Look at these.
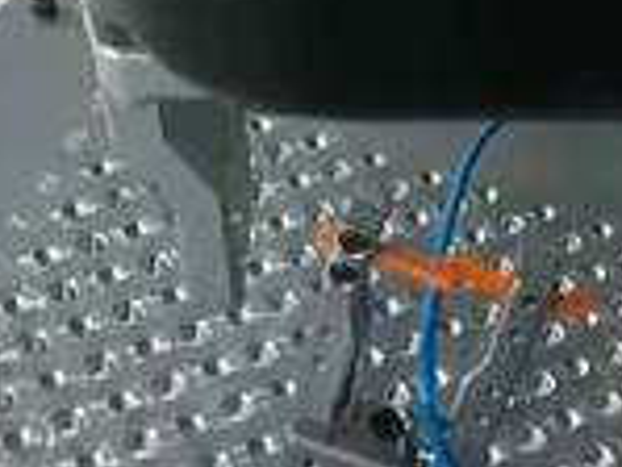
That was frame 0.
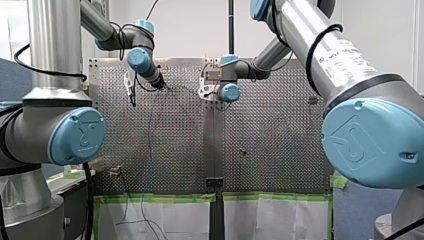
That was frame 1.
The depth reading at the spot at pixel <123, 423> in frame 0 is thirty-four centimetres.
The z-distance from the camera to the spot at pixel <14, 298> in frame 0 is thirty-seven centimetres.
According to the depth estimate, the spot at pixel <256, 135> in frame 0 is forty-two centimetres from the camera.
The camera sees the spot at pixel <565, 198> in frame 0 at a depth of forty-two centimetres.
